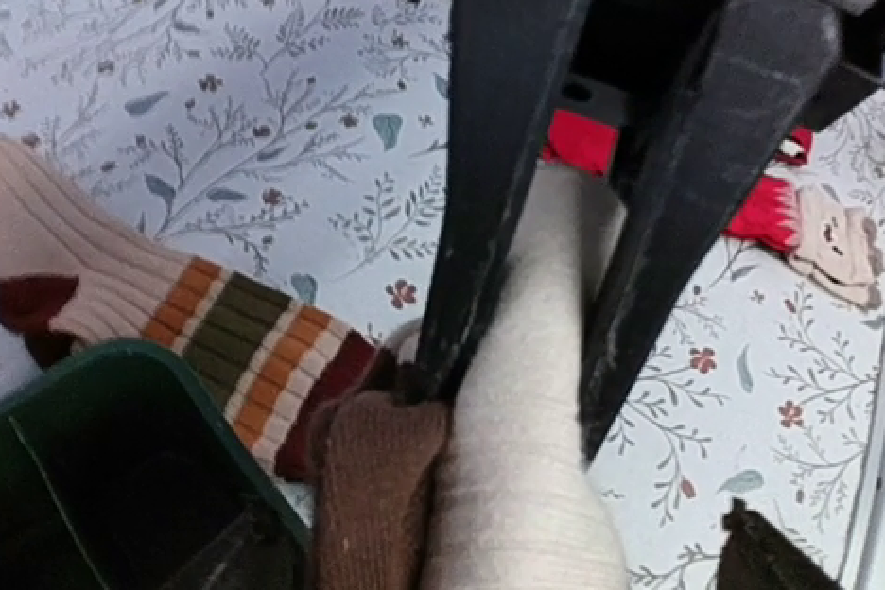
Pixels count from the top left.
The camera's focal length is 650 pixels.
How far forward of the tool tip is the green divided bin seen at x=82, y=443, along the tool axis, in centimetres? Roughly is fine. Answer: 8 centimetres
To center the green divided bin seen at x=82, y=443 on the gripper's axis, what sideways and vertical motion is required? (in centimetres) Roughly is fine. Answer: Left 16 centimetres, down 7 centimetres
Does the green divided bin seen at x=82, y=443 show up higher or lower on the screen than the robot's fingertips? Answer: Higher
